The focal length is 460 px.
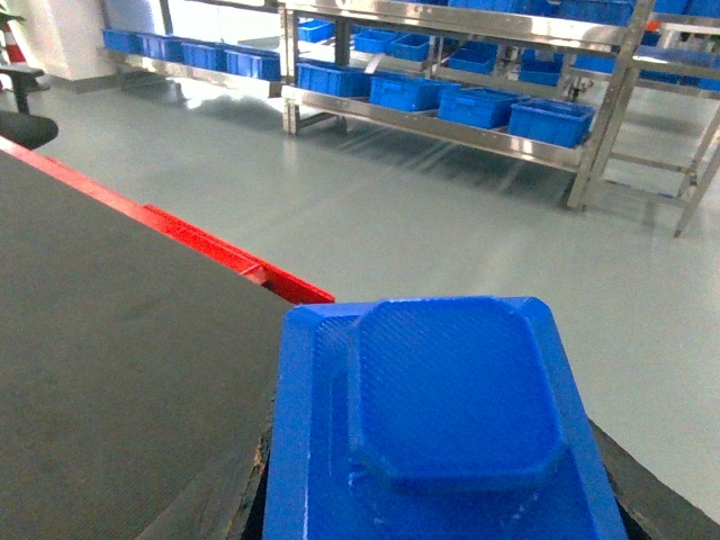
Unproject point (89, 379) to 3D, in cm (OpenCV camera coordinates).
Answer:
(-22.6, 7.9, 36.3)

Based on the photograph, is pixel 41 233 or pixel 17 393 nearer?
pixel 17 393

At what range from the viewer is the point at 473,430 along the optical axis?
0.202ft

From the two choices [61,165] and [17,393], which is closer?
[17,393]

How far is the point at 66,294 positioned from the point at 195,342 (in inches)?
6.24

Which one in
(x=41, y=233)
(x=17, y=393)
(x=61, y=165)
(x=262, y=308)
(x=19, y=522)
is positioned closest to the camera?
(x=19, y=522)

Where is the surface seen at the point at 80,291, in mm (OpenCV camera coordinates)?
(-292, 10, 456)

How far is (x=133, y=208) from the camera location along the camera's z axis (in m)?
0.612

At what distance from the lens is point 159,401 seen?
352 mm

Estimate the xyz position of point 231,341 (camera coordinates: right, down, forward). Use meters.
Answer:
(-0.126, 0.054, 0.410)

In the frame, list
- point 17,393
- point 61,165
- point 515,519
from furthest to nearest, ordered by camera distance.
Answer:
point 61,165
point 17,393
point 515,519

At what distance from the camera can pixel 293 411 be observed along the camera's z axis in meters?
0.067

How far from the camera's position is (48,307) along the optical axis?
1.419ft

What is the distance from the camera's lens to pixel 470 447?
0.198 feet

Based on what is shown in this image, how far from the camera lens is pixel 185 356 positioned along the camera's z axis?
392mm

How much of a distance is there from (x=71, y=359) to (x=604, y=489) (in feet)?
1.396

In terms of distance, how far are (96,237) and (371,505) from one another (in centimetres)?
59.0

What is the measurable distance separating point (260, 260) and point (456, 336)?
19.04 inches

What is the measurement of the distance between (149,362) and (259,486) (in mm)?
366

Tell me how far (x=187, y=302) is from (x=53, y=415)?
5.94 inches

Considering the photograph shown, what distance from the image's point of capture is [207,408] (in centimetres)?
35.0

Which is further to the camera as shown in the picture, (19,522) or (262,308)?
(262,308)

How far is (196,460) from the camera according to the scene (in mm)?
316
